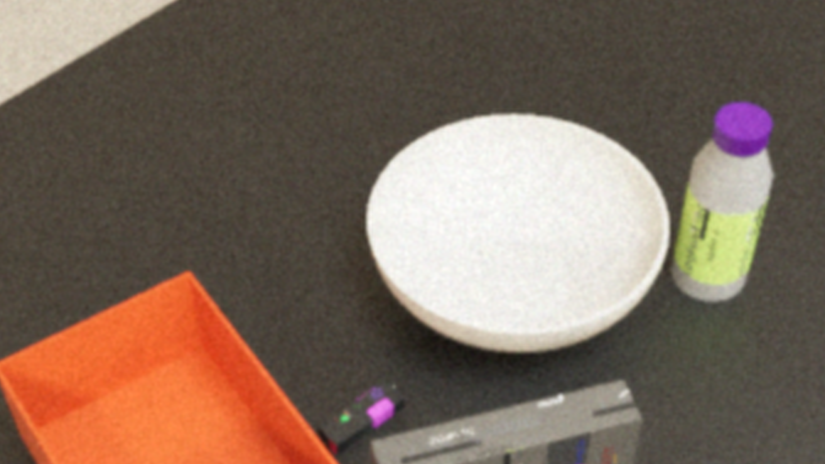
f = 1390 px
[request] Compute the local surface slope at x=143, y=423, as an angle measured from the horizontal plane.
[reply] 0 deg
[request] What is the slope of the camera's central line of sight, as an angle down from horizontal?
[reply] 47 deg
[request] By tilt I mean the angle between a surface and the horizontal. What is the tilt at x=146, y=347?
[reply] 90 deg
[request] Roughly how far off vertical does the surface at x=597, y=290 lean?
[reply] 58 deg
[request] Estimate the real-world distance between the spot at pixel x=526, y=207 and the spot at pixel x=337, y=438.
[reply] 20.8 cm
